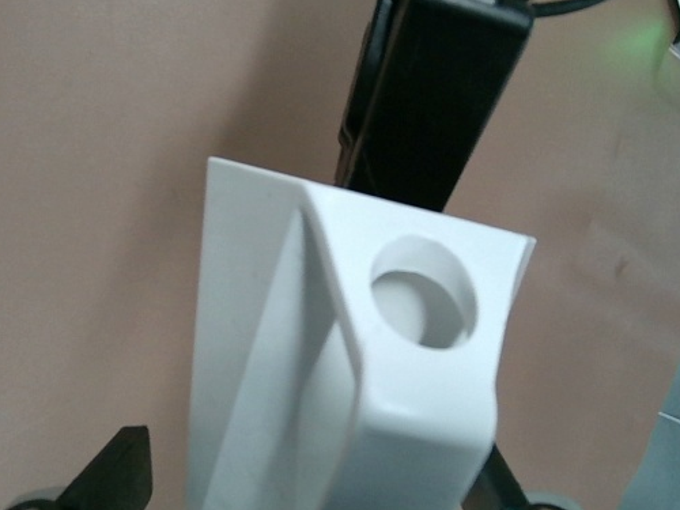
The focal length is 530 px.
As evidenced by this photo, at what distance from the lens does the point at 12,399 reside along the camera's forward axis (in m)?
0.411

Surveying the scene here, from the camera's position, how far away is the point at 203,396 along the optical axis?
16.6 centimetres

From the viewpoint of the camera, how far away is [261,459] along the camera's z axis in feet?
0.505

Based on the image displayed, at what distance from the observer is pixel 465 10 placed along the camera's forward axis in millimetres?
162

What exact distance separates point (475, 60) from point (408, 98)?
0.079 feet

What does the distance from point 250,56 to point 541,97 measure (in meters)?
0.325

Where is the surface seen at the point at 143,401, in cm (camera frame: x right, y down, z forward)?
(-16.9, 12.6, 44.9)

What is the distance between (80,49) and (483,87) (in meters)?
0.360

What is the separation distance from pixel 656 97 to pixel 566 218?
0.203 m

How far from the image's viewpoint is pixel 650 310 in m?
0.676

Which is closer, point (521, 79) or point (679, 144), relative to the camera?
point (521, 79)

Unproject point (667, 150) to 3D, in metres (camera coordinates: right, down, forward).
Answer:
(0.414, -0.132, 0.665)

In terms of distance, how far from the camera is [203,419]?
0.549ft

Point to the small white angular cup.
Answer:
(347, 405)

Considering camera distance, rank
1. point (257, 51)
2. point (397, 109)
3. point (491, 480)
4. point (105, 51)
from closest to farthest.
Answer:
point (491, 480) → point (397, 109) → point (105, 51) → point (257, 51)

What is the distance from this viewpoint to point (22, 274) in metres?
0.408

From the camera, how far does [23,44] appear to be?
0.396m

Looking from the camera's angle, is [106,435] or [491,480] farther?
[106,435]
